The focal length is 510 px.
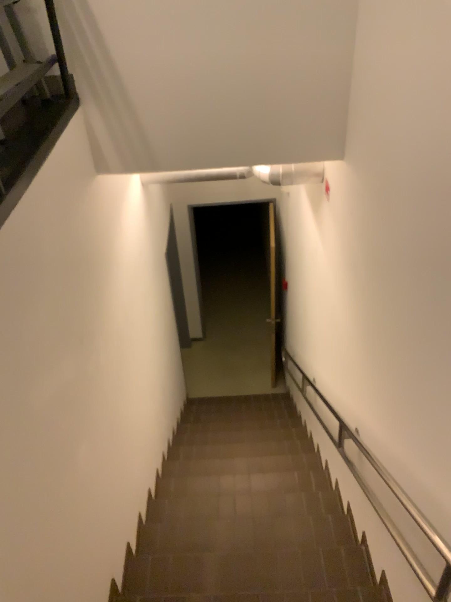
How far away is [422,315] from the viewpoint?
1.54 meters

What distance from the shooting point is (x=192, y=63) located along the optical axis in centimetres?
216

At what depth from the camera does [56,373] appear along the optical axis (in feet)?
5.59

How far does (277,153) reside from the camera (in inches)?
94.6

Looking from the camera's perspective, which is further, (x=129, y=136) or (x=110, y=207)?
(x=110, y=207)

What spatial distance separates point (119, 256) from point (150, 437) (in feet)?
4.13

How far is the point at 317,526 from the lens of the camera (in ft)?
8.89

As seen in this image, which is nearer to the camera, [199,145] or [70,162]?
[70,162]

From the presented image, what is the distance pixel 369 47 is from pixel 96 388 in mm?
1751

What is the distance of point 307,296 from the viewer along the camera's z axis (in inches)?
154

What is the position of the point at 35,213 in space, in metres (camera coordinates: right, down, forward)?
(-0.60, -0.26, 1.60)

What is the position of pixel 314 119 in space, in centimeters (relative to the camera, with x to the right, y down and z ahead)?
(42, -80, 232)

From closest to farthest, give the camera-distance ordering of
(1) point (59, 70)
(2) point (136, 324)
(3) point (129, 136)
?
(1) point (59, 70) < (3) point (129, 136) < (2) point (136, 324)

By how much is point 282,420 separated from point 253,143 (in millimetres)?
3042

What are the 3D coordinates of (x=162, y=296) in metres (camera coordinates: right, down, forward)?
(-0.56, 0.02, 4.57)

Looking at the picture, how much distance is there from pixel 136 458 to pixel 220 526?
60cm

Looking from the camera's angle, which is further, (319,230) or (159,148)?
(319,230)

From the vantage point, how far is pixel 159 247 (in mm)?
4559

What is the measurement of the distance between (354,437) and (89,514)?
134 centimetres

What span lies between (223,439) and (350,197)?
2581mm

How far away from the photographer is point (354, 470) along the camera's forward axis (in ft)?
8.34

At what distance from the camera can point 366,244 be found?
2125 millimetres

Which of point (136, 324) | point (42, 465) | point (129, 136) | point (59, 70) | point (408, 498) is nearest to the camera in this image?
point (42, 465)
